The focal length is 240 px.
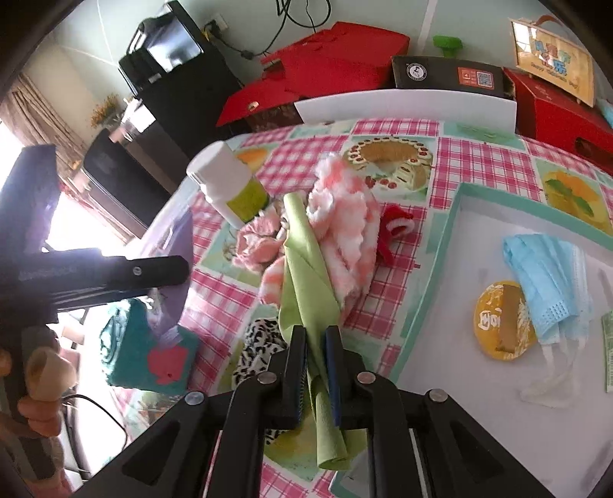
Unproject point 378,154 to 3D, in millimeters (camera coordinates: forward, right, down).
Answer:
(247, 80, -136)

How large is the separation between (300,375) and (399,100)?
39.4 centimetres

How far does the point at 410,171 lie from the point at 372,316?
0.158 m

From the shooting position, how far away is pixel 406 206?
197 mm

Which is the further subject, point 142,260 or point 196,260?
point 196,260

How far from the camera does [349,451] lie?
0.304 ft

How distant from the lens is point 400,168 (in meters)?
0.224

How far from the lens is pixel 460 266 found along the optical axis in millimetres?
147

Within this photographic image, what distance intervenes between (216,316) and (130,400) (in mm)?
195

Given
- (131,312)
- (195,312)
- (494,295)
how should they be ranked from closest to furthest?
(494,295)
(131,312)
(195,312)

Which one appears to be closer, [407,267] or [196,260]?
[407,267]

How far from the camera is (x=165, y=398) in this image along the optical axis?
19.4 centimetres

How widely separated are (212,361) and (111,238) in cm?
231.5

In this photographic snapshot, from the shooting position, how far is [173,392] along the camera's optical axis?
179 mm

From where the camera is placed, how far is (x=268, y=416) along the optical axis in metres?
0.063

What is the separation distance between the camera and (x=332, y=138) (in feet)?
0.977

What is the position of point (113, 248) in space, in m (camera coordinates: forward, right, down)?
(1.648, -1.878, -0.209)
